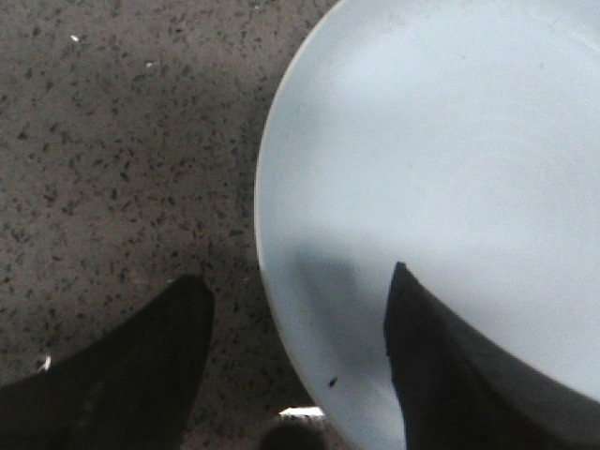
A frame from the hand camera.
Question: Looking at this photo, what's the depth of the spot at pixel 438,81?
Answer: About 17.6 cm.

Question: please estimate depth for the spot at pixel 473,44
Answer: About 18.1 cm.

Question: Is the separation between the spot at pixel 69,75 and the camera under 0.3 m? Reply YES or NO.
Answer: YES.

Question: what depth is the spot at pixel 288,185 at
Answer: About 15.2 cm.

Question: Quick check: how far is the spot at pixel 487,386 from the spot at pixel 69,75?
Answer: About 14.9 cm.

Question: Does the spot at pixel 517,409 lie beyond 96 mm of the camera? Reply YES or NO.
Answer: NO.

